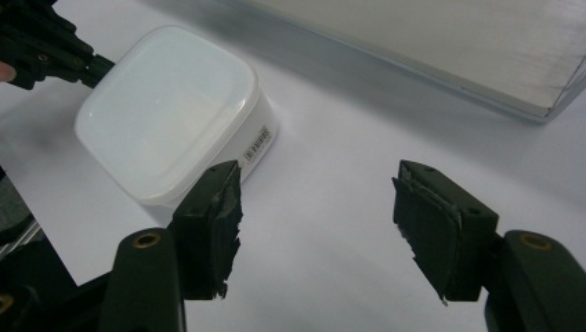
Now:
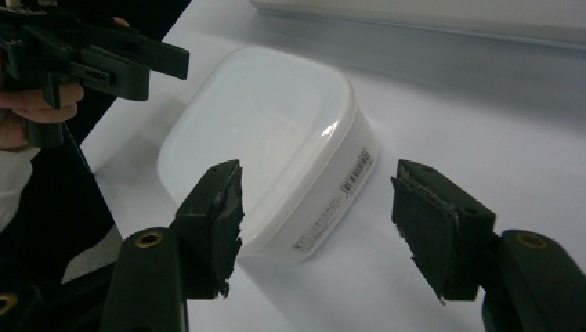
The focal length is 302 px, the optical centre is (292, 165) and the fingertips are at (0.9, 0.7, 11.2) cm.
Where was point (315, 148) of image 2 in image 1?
[224, 122]
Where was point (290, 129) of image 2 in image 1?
[205, 104]
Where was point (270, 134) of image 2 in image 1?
[188, 108]
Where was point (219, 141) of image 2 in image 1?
[142, 110]
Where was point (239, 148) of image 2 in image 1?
[160, 117]
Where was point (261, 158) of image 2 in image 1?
[179, 127]
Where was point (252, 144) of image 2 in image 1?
[172, 115]
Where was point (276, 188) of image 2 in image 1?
[189, 153]
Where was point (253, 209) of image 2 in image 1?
[168, 170]
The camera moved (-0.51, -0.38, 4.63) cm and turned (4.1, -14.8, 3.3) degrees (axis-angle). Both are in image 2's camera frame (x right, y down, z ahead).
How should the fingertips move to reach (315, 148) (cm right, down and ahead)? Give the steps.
Same point in image 1: (224, 122)
Lens distortion: small, but there's too little parallax to triangulate reliably
Estimated depth ≈ 14.1 cm
Right of the camera = (x - centre x) * depth / focal length = (315 - 292) * 14.1 / 302 = 1.1 cm
Down from the camera = (y - centre y) * depth / focal length = (148 - 165) * 14.1 / 302 = -0.8 cm
Offset = (right, down, depth) - fingertips = (1.1, -0.8, 14.1) - (0.9, 0.7, 11.2) = (0.2, -1.5, 2.9) cm
Between the fingers? no
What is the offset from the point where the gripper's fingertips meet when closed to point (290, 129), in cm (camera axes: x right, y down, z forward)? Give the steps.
Same point in image 1: (205, 104)
Lens distortion: small
Corrected for the turn = (205, 104) rotated by (-4.1, 14.8, -3.3) degrees = (283, 131)
Shift in x = 283 - 290 = -7 px, too small to triangulate
Estimated depth ≈ 15.3 cm
Right of the camera = (x - centre x) * depth / focal length = (290 - 292) * 15.3 / 302 = -0.1 cm
Down from the camera = (y - centre y) * depth / focal length = (129 - 165) * 15.3 / 302 = -1.8 cm
Offset = (right, down, depth) - fingertips = (-0.1, -1.8, 15.3) - (0.9, 0.7, 11.2) = (-1.0, -2.5, 4.1) cm
Between the fingers? no
